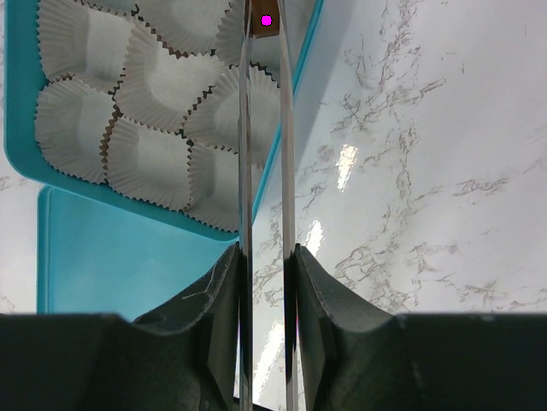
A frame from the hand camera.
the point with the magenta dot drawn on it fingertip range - 122 millimetres
